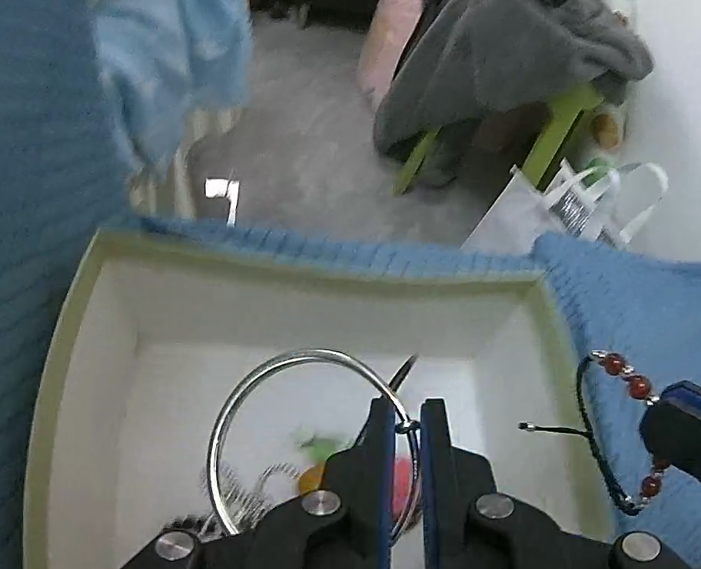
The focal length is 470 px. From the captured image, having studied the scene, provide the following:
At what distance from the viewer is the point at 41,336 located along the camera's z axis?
0.631 ft

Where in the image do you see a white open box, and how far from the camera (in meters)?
(92,400), 0.210 meters

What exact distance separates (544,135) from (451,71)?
0.655 ft

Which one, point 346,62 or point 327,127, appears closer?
point 327,127

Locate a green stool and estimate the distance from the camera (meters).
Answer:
(557,139), 0.743 meters

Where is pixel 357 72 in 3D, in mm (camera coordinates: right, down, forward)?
(10, -611, 1271)

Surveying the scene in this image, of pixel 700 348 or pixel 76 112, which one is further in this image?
pixel 700 348

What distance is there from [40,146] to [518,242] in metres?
0.676

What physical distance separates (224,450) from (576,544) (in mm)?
236

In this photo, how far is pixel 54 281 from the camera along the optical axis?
20.7 cm

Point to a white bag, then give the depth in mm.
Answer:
[573, 208], 655 mm

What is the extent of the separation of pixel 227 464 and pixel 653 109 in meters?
0.973

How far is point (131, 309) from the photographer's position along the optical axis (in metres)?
0.256

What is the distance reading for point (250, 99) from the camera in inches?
44.63

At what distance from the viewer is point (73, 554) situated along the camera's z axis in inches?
6.29

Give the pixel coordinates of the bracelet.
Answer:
(622, 373)

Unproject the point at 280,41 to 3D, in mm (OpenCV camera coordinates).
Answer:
(-233, -754, 1331)

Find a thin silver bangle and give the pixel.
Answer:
(257, 381)

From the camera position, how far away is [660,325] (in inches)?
16.04

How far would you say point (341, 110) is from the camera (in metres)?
1.174

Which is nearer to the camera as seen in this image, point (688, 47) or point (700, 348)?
point (700, 348)

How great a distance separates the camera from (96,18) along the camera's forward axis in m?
0.268
